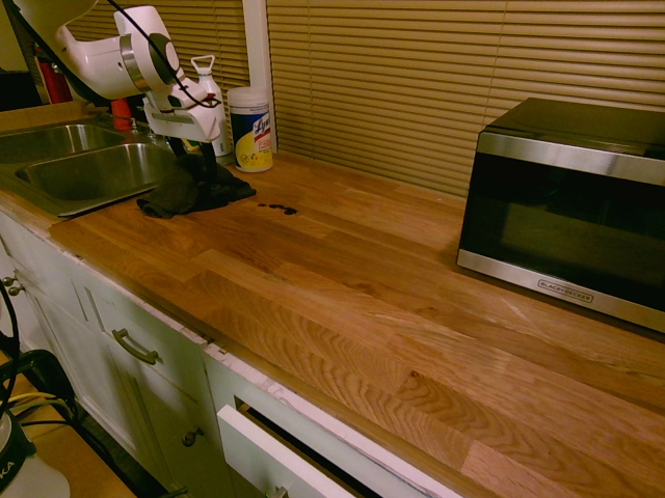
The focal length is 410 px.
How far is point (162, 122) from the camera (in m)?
0.897
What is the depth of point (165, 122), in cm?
89.0
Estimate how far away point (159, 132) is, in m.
0.928
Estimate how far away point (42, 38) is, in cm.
57.7
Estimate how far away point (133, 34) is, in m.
0.690
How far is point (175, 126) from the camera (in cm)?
87.7
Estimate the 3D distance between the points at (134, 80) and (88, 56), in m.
0.075
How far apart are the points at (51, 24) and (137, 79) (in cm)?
16.3
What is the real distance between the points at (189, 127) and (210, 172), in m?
0.113
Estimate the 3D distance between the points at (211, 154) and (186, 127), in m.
0.076
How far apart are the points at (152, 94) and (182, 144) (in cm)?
15.3
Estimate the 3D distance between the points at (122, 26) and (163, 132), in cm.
22.9
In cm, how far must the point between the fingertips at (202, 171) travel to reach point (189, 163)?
4.2
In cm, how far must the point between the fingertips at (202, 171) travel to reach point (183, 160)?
5.0
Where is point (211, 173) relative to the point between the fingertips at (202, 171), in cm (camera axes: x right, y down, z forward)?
3.3, 1.2, -3.7
